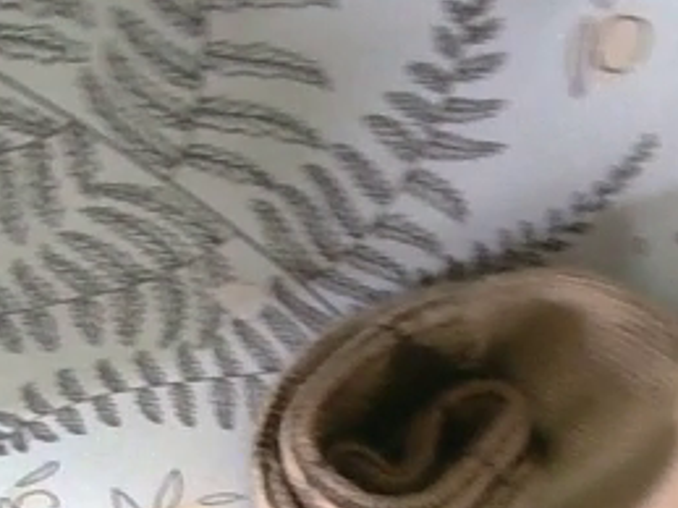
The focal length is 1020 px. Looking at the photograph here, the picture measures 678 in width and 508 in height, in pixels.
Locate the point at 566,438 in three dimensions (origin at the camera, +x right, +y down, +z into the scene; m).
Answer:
(0.033, 0.027, 0.145)

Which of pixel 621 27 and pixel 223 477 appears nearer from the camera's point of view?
pixel 621 27

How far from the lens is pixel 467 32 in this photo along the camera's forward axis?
120 millimetres

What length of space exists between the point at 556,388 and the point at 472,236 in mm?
25

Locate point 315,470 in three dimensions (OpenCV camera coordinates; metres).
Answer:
(-0.003, 0.027, 0.126)

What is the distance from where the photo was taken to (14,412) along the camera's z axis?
141 millimetres

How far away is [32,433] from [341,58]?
0.07 m

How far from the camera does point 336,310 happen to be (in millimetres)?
141

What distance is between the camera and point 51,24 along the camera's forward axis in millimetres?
110

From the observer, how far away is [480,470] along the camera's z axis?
132 mm

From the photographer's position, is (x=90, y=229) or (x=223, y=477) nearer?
(x=90, y=229)

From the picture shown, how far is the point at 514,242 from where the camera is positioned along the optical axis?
14.0 cm

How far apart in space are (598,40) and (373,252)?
1.55 inches

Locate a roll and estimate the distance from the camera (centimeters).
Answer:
(425,446), 13.6 centimeters

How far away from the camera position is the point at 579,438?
0.14 m

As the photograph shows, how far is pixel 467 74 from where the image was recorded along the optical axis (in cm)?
12.3
